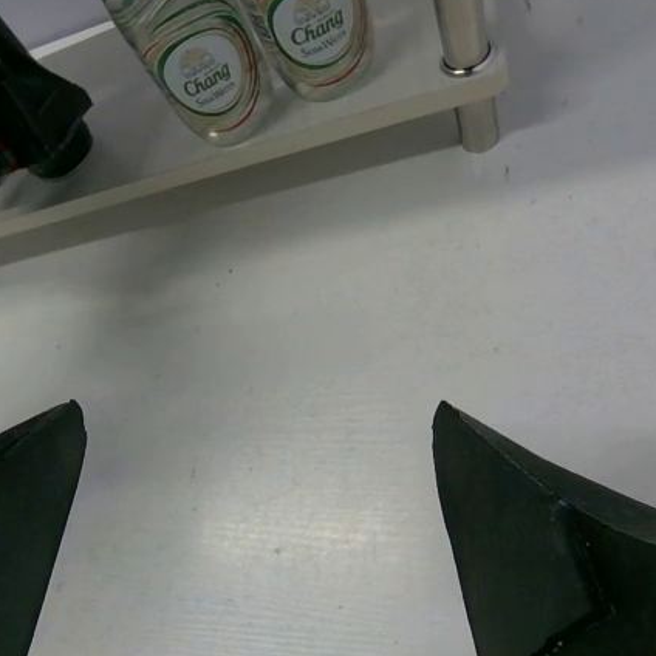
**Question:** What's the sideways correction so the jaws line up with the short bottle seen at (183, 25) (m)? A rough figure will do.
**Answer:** left 0.05 m

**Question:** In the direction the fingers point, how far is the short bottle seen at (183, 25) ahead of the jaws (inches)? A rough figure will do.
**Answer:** 10 in

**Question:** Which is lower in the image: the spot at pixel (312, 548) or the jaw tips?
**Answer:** the spot at pixel (312, 548)

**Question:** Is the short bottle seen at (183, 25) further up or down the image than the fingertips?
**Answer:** up

